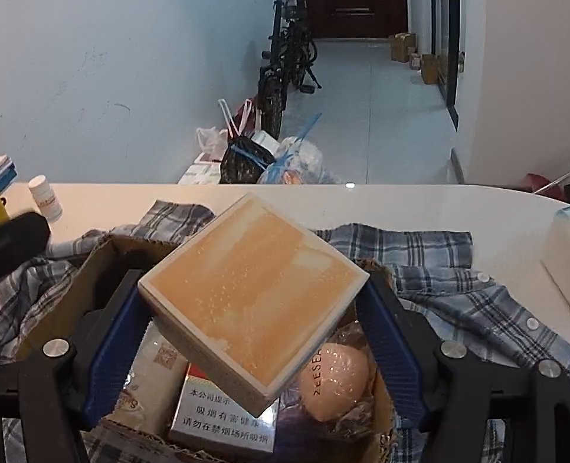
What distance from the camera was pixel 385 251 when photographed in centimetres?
34.5

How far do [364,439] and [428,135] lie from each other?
2.028 meters

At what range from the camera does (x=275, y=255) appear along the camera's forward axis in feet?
0.356

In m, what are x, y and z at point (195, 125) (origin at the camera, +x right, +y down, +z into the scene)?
(-0.418, -0.493, 1.617)

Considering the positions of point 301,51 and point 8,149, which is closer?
point 8,149

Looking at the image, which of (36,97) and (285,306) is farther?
(36,97)

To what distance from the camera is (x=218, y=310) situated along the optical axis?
97 mm

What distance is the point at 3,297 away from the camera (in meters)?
0.281

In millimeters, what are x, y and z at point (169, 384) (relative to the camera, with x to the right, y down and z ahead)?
(-68, 96, 200)

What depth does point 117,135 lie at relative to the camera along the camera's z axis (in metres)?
1.101

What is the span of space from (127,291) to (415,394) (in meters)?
0.081

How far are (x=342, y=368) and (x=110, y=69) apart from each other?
1.181 meters

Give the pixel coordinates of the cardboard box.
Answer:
(63, 289)

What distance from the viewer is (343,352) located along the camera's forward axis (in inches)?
7.67

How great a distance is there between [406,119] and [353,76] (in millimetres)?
846

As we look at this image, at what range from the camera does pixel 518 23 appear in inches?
36.94

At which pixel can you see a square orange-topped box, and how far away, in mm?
[252,294], 101 mm

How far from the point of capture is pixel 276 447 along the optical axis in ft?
0.626
